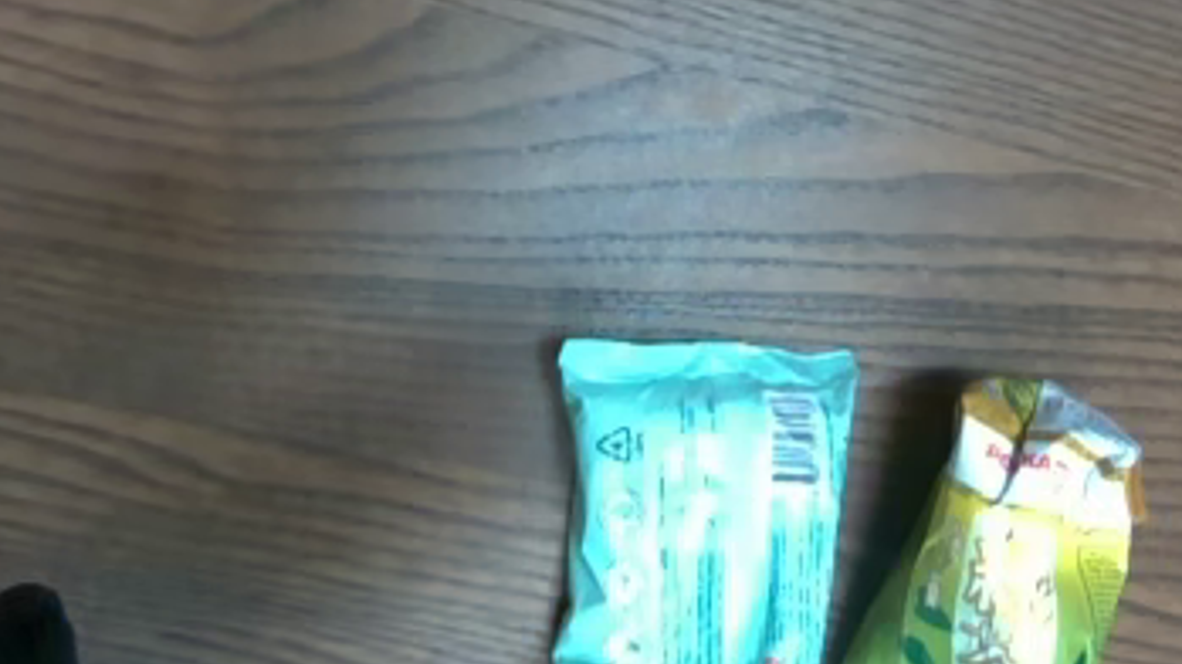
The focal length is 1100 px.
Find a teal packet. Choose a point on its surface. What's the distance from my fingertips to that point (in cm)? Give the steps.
Where the fingertips would meet: at (626, 651), depth ≈ 9.5 cm
Teal packet: at (709, 421), depth ≈ 29.0 cm
Forward = object depth - fingertip depth = 29.0 - 9.5 = 19.5 cm
Right of the fingertips ≈ 2.0 cm
Down from the fingertips ≈ 0.8 cm
Total distance = sqrt(forward^2 + right^2 + down^2) = sqrt(19.5^2 + 2.0^2 + 0.8^2) = 19.6 cm
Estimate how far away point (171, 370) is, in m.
0.286
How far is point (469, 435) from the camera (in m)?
0.301
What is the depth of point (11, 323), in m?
0.278
